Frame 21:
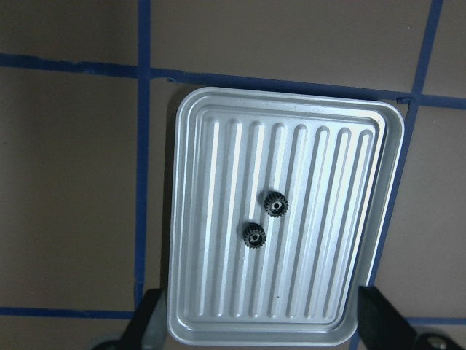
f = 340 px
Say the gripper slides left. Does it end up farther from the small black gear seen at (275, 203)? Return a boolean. true
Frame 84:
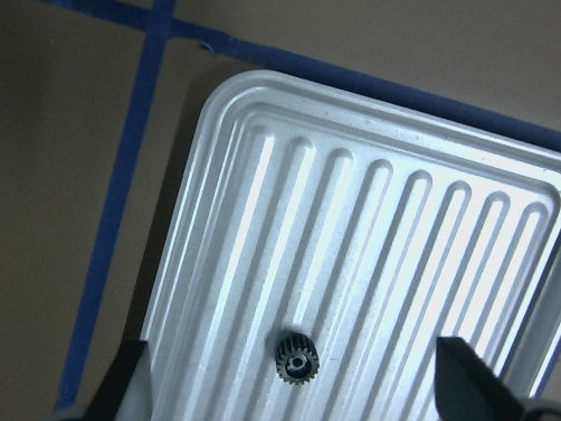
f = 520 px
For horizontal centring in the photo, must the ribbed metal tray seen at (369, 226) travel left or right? left
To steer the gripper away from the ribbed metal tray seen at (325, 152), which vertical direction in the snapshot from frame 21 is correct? down
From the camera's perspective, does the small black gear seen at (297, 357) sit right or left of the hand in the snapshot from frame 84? right
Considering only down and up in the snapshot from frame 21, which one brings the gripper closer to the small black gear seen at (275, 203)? up
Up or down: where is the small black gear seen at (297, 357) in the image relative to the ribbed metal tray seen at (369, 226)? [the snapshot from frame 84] down
